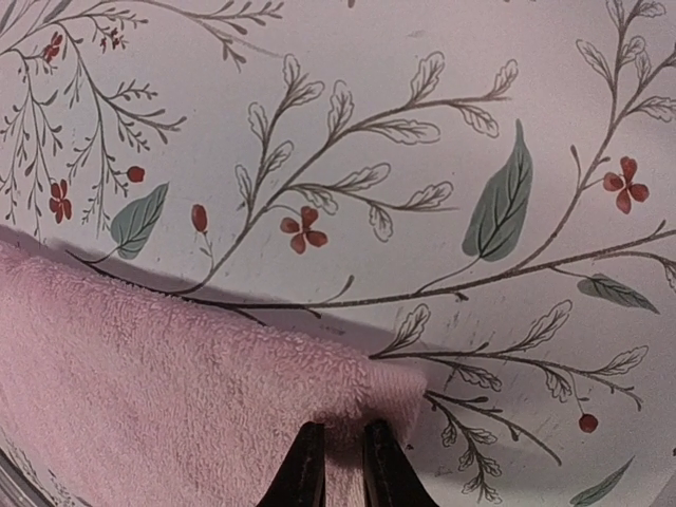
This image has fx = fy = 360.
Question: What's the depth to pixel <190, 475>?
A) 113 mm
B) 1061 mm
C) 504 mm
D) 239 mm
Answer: A

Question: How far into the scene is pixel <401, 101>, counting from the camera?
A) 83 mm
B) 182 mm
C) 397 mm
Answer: A

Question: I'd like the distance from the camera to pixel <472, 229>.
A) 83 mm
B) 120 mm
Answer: A

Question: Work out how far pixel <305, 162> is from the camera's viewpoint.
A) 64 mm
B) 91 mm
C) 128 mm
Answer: B

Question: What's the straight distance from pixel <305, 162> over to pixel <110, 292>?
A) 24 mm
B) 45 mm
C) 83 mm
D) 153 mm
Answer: C

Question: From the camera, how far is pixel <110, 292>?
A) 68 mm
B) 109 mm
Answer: B

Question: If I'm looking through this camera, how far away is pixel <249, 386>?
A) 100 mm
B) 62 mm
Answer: A

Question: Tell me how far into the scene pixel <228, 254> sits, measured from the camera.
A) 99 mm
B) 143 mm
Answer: A

